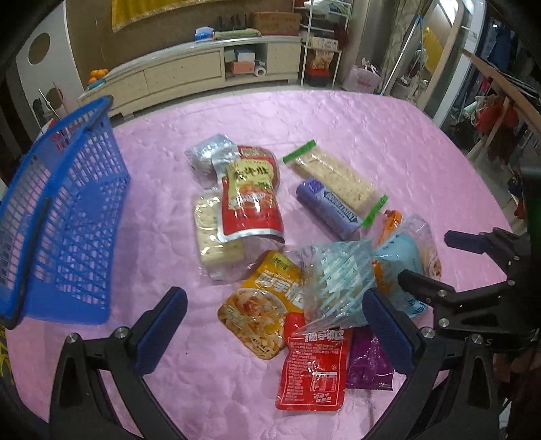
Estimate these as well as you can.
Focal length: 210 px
**Question:** Of the two, pixel (343, 368) and pixel (122, 173), which one is farther back?
A: pixel (343, 368)
B: pixel (122, 173)
**Answer:** B: pixel (122, 173)

**Question:** depth of pixel (246, 221)
A: 184 mm
B: 401 mm
C: 85 mm
D: 39 mm
**Answer:** A: 184 mm

**Question:** What margin of depth does pixel (249, 109) have over pixel (146, 299)?
A: 176 mm
B: 20 mm
C: 86 mm
D: 42 mm
**Answer:** A: 176 mm

**Question:** What's the z-distance of pixel (349, 371) from the camera?
A: 48 mm
B: 139 mm
C: 81 mm
**Answer:** B: 139 mm

